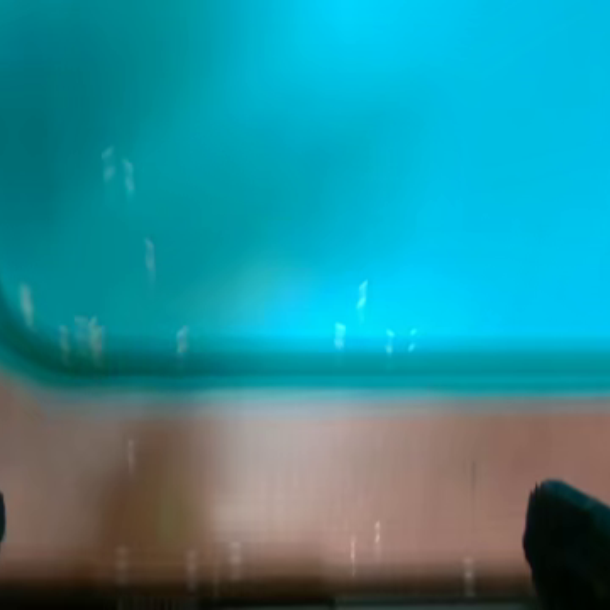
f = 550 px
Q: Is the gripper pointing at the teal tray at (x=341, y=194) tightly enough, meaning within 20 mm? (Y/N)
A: N
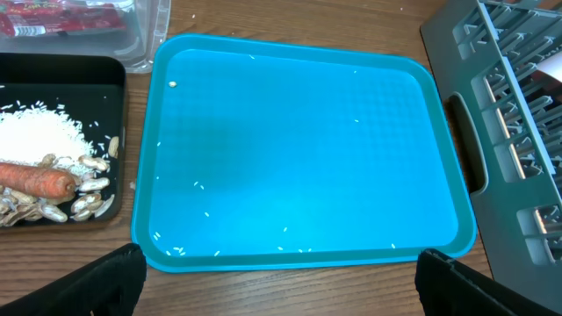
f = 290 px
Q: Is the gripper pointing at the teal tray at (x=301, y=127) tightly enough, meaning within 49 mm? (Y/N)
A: N
